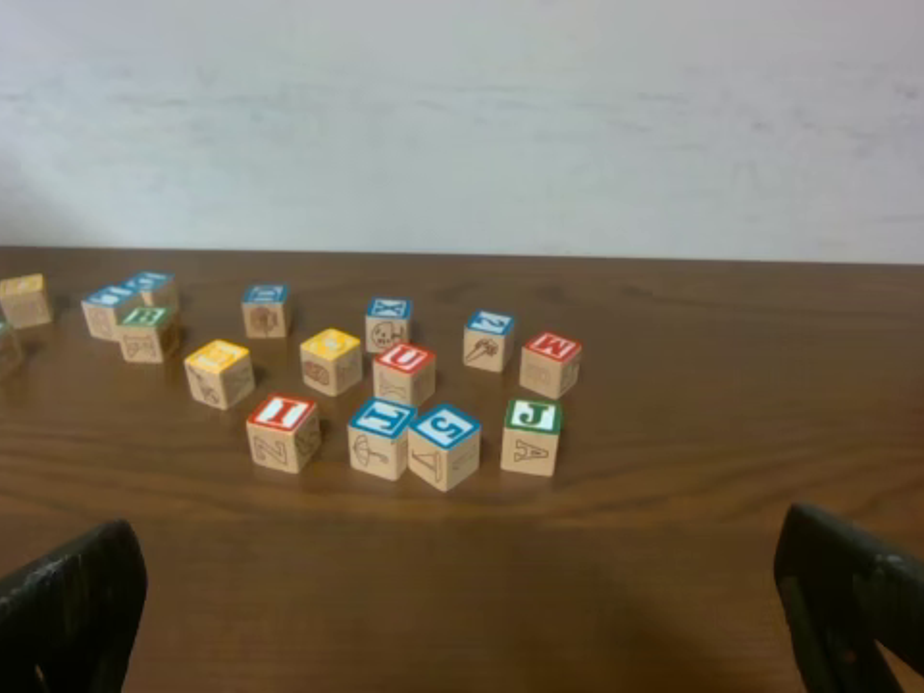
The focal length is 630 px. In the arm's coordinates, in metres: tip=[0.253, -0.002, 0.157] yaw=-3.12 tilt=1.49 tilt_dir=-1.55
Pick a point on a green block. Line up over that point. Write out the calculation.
Green block: pixel (536, 416)
Going straight down, the gripper lands: below the image
Offset right in the image ≈ 0.049 m
Offset up in the image ≈ 0.217 m
Image right, in the arm's axes = (cos(yaw), sin(yaw)) = (cos(-3.12), sin(-3.12)) = (-1.000, -0.022)
Image up, in the arm's axes = (-sin(yaw), cos(yaw)) = (0.022, -1.000)
Move = offset right * image right + offset up * image up = 0.049 * (-1.000, -0.022) + 0.217 * (0.022, -1.000) = (-0.044, -0.218) m
Goal = tip + move = (0.253, -0.002) + (-0.044, -0.218) = (0.209, -0.220) m
Distance to move = sqrt((-0.044)^2 + (-0.218)^2) = 0.222 m
Lined up to begin with (within 0.02 m)? 0.222 >= 0.02, so no
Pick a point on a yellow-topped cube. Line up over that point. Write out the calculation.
Yellow-topped cube: pixel (330, 353)
Going straight down, the gripper lands: below the image
Offset right in the image ≈ -0.076 m
Offset up in the image ≈ 0.280 m
Image right, in the arm's axes = (cos(yaw), sin(yaw)) = (cos(-3.12), sin(-3.12)) = (-1.000, -0.022)
Image up, in the arm's axes = (-sin(yaw), cos(yaw)) = (0.022, -1.000)
Move = offset right * image right + offset up * image up = -0.076 * (-1.000, -0.022) + 0.280 * (0.022, -1.000) = (0.082, -0.278) m
Goal = tip + move = (0.253, -0.002) + (0.082, -0.278) = (0.335, -0.280) m
Distance to move = sqrt(0.082^2 + (-0.278)^2) = 0.290 m
Lined up to begin with (within 0.02 m)? 0.290 >= 0.02, so no
